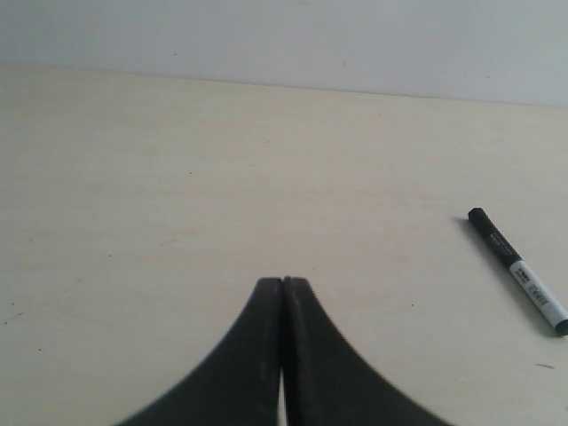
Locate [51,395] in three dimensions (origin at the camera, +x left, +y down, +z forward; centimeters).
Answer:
(13.3, 11.6, 25.4)

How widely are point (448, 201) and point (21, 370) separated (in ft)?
1.324

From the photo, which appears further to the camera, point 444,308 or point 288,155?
point 288,155

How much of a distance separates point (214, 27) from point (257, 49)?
0.216 feet

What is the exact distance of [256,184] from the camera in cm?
44.9

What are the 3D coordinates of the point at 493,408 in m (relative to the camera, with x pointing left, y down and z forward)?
(-0.135, 0.138, 0.282)

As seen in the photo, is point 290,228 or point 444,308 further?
point 290,228

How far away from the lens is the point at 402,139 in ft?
1.871

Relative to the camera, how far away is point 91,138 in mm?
476

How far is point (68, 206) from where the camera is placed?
0.386 metres

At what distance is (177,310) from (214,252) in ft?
0.209

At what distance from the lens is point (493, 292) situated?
0.368 metres

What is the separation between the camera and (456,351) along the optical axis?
0.315m

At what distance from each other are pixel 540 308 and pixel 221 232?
0.887ft

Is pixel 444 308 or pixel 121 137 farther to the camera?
pixel 121 137

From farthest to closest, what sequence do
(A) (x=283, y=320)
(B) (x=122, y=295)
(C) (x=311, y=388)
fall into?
1. (B) (x=122, y=295)
2. (A) (x=283, y=320)
3. (C) (x=311, y=388)

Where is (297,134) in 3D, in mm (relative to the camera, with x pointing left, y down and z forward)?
(-19, -74, 545)

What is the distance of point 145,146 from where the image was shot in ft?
1.564

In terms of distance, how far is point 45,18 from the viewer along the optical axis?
1.846 feet

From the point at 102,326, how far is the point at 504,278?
1.070 ft

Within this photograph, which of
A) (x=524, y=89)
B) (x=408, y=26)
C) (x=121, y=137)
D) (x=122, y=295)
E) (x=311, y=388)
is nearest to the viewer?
(x=311, y=388)

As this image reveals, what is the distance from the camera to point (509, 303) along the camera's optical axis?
35.9cm

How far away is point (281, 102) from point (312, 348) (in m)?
0.557
